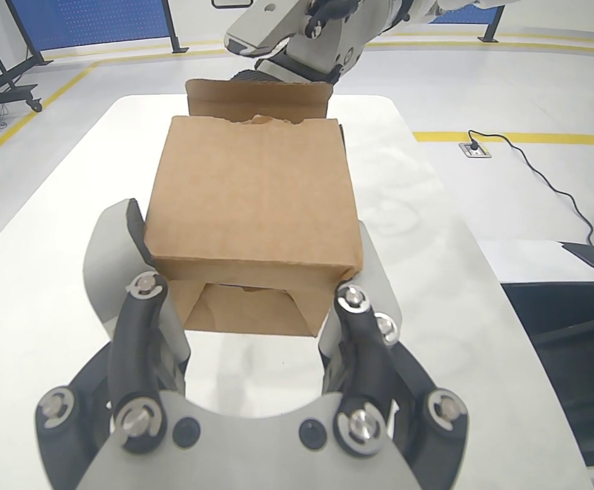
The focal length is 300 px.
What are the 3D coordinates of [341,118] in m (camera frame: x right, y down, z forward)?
(0.083, -0.237, 0.553)

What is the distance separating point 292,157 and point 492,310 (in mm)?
289

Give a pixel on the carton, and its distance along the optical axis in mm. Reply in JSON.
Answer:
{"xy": [251, 201], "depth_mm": 111}

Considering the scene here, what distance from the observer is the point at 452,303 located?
0.32 meters

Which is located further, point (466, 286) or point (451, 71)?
point (451, 71)

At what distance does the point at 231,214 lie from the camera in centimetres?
10.8

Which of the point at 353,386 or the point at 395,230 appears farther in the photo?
the point at 395,230

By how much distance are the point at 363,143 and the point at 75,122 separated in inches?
81.60

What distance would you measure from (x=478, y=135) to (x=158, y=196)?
1933 mm

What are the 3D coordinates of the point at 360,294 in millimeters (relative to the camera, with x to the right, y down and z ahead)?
(20, 15, 96)

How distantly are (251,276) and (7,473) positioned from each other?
0.26 m

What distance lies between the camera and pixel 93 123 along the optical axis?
1.68 metres

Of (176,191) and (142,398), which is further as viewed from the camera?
(176,191)

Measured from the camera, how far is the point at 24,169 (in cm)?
136.6

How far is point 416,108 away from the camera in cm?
184.5

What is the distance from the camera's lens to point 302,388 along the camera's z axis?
249 mm

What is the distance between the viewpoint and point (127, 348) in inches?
2.76

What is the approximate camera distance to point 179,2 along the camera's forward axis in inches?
89.62
